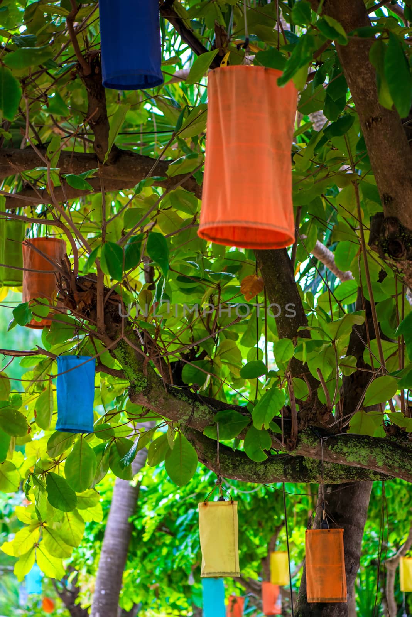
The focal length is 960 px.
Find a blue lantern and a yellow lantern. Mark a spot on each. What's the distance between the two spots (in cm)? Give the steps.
Blue lantern: pixel (75, 393), depth ≈ 444.8 cm
Yellow lantern: pixel (219, 538), depth ≈ 442.1 cm
Difference in the image plane ≈ 94.2 cm
Depth difference = 444.8 - 442.1 = 2.7 cm
Total distance = sqrt(difference in the image plane^2 + depth difference^2) = sqrt(94.2^2 + 2.7^2) = 94.2 cm
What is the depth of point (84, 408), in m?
4.448
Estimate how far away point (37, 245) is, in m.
4.951
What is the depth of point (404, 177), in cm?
362.0
